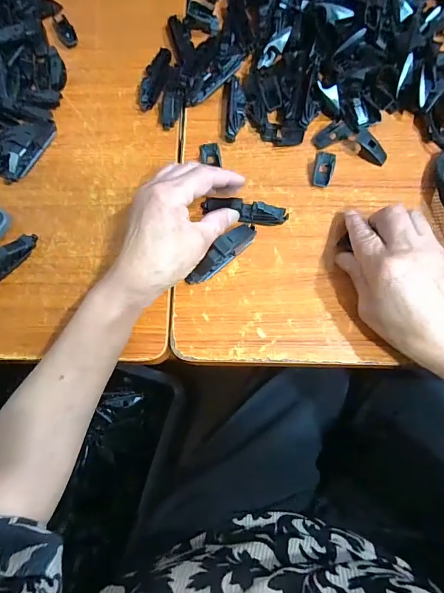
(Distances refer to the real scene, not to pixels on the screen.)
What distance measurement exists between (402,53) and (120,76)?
1.013ft

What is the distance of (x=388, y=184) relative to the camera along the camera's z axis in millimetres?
380

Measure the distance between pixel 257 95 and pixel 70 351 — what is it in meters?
0.316

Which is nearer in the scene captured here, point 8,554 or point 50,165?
point 8,554

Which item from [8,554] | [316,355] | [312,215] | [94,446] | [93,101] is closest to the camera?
[8,554]

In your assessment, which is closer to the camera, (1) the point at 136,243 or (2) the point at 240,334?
(1) the point at 136,243

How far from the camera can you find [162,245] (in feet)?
0.974

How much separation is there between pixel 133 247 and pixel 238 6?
34.3 centimetres

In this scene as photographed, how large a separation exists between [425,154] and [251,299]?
24.4cm

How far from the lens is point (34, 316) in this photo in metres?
0.343

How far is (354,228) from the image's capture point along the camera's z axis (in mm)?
333

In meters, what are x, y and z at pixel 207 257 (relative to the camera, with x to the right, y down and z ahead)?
(-0.013, -0.036, 0.333)

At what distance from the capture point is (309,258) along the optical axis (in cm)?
35.6

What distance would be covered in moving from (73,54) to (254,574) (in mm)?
549

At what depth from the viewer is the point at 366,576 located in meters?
0.252

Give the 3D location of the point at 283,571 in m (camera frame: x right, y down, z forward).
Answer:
(0.042, 0.190, 0.255)

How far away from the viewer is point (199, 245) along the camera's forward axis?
0.312m

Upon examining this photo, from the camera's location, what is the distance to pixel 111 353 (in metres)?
0.296

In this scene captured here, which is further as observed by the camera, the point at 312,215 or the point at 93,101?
the point at 93,101

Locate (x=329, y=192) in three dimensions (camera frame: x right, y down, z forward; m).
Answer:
(0.110, -0.107, 0.376)

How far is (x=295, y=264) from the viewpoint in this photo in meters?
0.354

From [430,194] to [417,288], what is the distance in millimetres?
147

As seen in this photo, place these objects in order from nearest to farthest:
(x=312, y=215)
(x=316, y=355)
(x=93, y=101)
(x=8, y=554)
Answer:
(x=8, y=554), (x=316, y=355), (x=312, y=215), (x=93, y=101)
